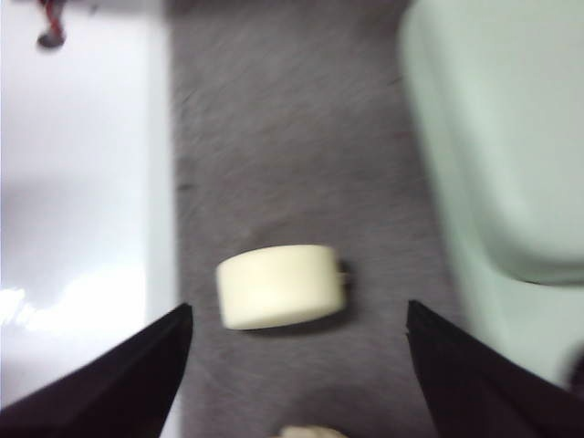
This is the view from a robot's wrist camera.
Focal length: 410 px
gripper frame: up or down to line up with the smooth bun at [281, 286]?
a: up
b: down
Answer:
b
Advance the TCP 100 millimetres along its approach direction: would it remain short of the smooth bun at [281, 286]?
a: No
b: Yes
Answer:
a
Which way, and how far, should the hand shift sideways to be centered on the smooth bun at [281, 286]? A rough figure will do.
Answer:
left: 9 millimetres
